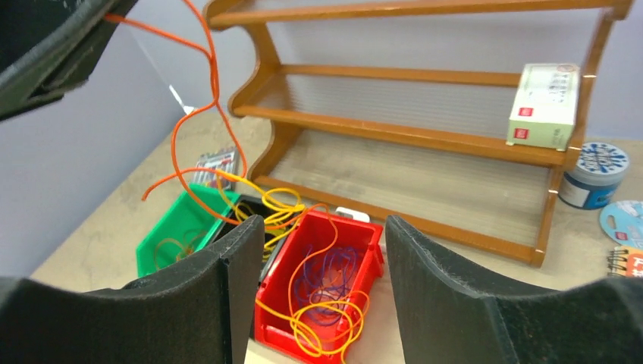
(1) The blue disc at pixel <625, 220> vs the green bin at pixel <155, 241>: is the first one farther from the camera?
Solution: No
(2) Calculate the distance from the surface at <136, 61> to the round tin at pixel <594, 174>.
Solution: ~97.6 cm
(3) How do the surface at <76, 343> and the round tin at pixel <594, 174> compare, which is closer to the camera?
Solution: The surface at <76, 343>
